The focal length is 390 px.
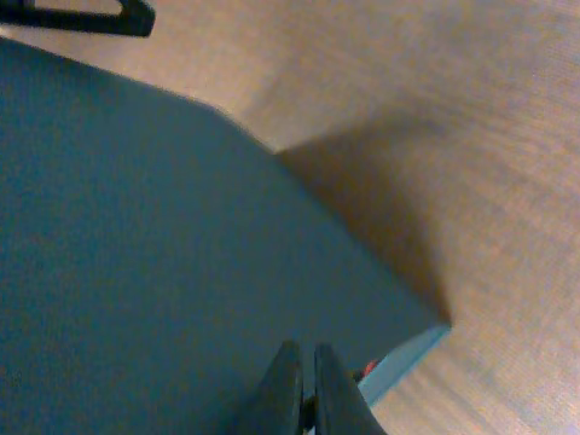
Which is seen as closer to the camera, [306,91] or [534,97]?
[534,97]

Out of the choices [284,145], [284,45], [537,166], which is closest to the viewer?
[537,166]

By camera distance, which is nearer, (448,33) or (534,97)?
(534,97)

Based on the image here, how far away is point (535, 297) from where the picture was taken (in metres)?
0.23

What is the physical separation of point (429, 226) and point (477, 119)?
0.270 feet

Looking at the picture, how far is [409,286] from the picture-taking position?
0.27 metres

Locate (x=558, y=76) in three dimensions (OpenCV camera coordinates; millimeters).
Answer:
(175, -92, 245)

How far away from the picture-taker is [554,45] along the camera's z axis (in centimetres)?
25.0

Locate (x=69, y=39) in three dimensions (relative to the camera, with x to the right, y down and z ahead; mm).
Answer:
(-319, -259, 578)

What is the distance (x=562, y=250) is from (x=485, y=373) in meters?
0.09

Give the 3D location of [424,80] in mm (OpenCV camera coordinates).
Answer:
(102, -104, 291)

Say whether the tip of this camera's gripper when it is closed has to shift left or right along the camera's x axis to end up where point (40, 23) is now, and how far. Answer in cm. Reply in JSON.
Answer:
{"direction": "left", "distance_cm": 12.5}

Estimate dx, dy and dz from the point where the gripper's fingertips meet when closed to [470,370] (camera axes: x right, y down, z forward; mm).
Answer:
(107, 60, 140)

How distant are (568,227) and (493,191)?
0.05 meters

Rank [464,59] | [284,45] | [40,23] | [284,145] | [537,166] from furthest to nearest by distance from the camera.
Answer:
[284,45] → [284,145] → [464,59] → [537,166] → [40,23]

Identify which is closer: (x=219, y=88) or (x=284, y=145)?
(x=284, y=145)

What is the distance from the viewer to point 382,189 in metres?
0.29

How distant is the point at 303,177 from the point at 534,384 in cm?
21.3

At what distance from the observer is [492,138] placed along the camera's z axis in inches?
10.15

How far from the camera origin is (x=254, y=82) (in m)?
0.38

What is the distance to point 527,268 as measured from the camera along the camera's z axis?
231 mm

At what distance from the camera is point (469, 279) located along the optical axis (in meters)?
0.25

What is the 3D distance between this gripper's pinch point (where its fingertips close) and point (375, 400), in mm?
191

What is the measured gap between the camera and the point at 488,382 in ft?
0.75

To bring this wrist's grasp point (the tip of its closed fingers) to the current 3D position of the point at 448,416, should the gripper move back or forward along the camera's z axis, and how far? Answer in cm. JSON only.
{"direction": "forward", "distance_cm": 14.1}

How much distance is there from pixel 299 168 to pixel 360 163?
5.5cm

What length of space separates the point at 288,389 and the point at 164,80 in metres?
0.45
